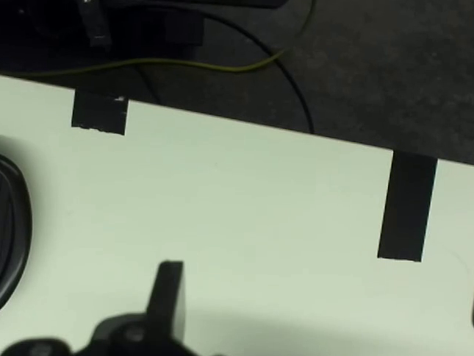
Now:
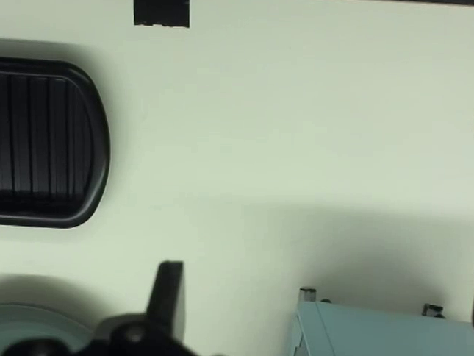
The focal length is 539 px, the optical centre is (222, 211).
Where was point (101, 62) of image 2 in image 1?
[33, 157]
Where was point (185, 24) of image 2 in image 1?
[120, 132]
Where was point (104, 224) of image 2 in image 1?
[13, 318]
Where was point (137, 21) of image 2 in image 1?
[74, 123]
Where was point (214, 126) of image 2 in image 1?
[138, 229]
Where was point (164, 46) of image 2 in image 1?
[97, 149]
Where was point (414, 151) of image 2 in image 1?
[322, 269]
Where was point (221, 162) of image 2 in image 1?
[141, 264]
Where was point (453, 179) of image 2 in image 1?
[356, 298]
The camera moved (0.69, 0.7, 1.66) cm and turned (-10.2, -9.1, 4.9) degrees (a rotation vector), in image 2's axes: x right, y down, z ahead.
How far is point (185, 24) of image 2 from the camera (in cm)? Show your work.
In image 1: (120, 132)
Lens distortion: small
With the camera's turn undone = (120, 132) rotated by (10.2, 9.1, -4.9) degrees = (194, 38)
Disparity in y = 38 - 24 = 14 px
Pixels from centre = 38 - 211 = -173 px
Depth = (focal length * move down - pixels from centre * move ahead) / disparity = (539 * 0.7 - (-173) * 1.66) / 14 = (377.3 - (-287.18)) / 14 = 664.48 / 14 = 47.5 cm
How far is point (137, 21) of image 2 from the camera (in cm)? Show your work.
In image 1: (74, 123)
Lens distortion: small
With the camera's turn undone = (74, 123) rotated by (10.2, 9.1, -4.9) degrees = (148, 35)
Disparity in y = 35 - 21 = 14 px
Pixels from centre = 35 - 211 = -176 px
Depth = (focal length * move down - pixels from centre * move ahead) / disparity = (539 * 0.7 - (-176) * 1.66) / 14 = (377.3 - (-292.16)) / 14 = 669.46 / 14 = 47.8 cm
